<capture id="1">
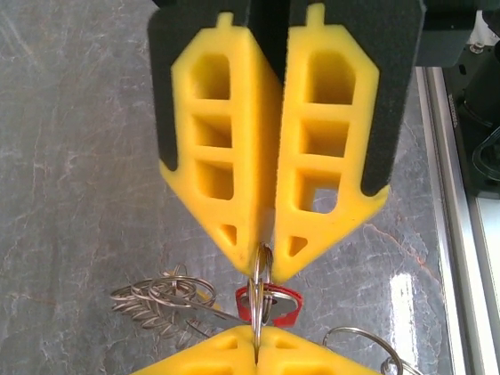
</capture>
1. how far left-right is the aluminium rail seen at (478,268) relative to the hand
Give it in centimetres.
right 17.6 centimetres
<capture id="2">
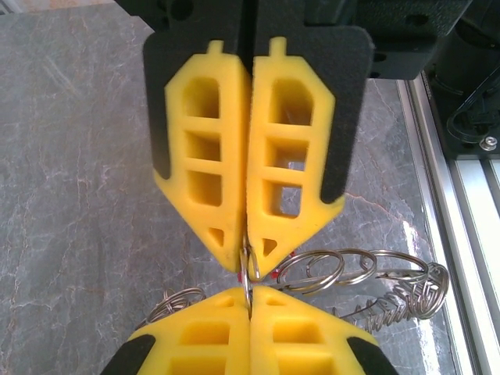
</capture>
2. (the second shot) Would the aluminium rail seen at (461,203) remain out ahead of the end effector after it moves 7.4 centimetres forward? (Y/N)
Y
